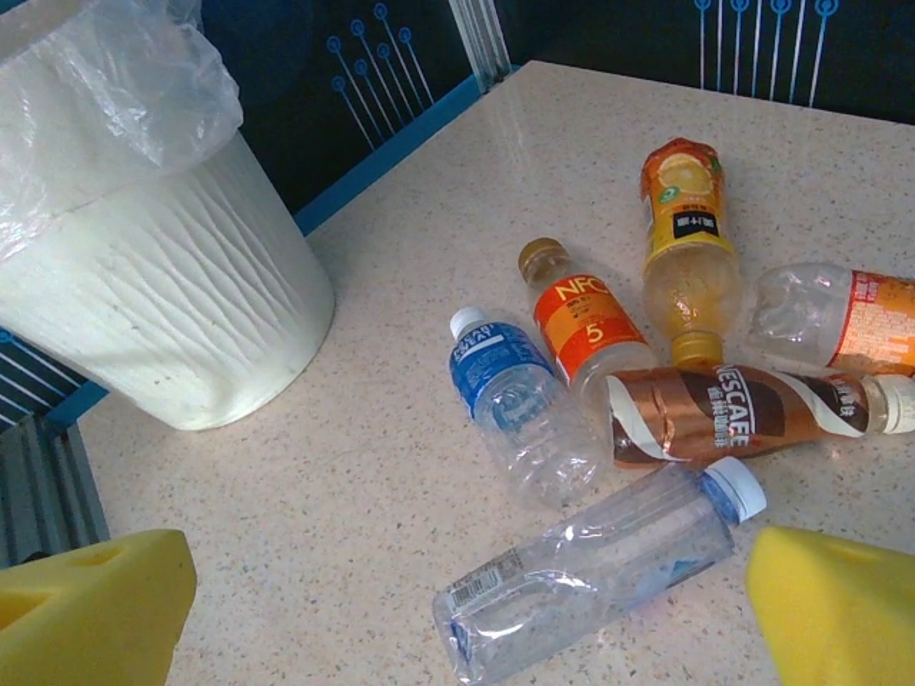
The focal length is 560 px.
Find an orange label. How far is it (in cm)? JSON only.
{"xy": [882, 326], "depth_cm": 30.1}
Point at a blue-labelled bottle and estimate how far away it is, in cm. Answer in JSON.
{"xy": [501, 379], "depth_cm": 35.3}
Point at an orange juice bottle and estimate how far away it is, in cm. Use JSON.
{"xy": [686, 229], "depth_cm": 37.8}
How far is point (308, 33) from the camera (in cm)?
63.5
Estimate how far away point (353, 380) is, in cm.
48.4
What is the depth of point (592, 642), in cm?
30.1
